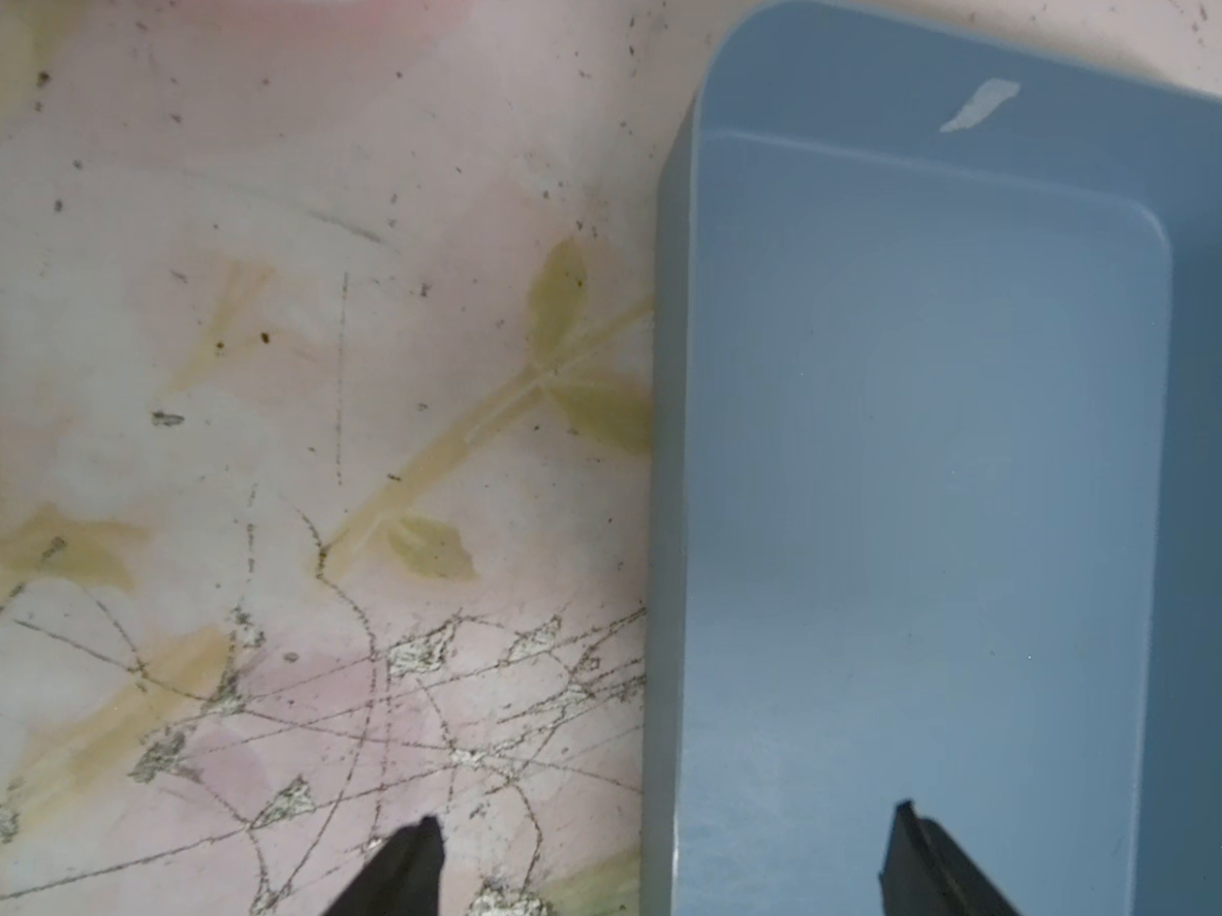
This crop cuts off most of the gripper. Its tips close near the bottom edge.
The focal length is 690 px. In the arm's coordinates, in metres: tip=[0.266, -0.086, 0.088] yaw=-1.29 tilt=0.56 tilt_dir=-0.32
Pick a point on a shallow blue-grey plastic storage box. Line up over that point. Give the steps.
Shallow blue-grey plastic storage box: pixel (994, 329)
Spot straight below the gripper: (568, 700)
Error right in the image ≈ 0.119 m
Error up in the image ≈ 0.087 m
Image right, in the arm's axes = (cos(yaw), sin(yaw)) = (cos(-1.29), sin(-1.29)) = (0.277, -0.961)
Image up, in the arm's axes = (-sin(yaw), cos(yaw)) = (0.961, 0.277)
Move = error right * image right + error up * image up = 0.119 * (0.277, -0.961) + 0.087 * (0.961, 0.277) = (0.117, -0.090) m
Target = tip + move = (0.266, -0.086) + (0.117, -0.090) = (0.383, -0.176) m
Distance to move = sqrt(0.117^2 + (-0.090)^2) = 0.148 m
Lined up before moving (within 0.02 m)? 0.148 >= 0.02, so no
